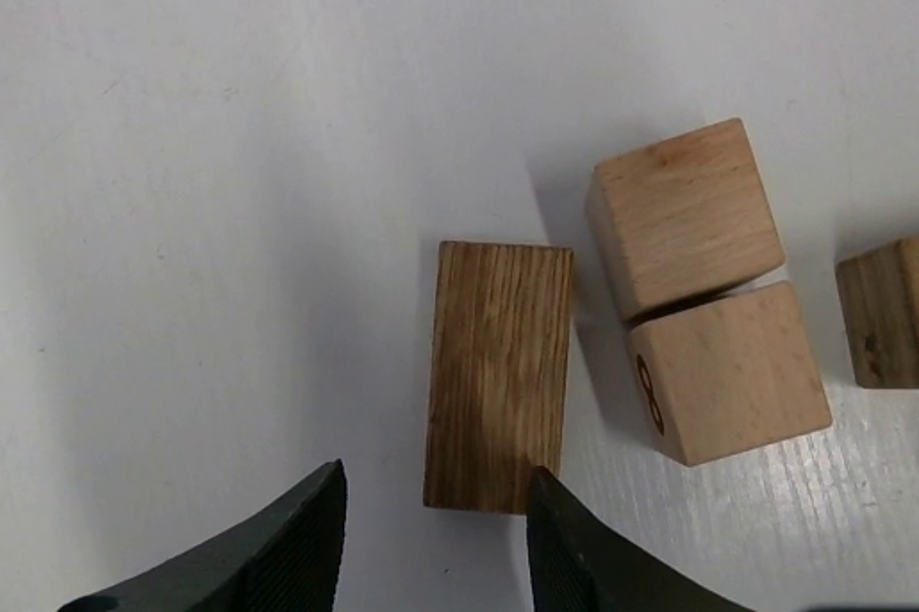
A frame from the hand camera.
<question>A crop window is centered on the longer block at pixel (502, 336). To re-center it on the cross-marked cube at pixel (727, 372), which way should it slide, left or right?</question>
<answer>right</answer>
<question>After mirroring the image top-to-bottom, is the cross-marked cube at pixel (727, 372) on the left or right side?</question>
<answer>right</answer>
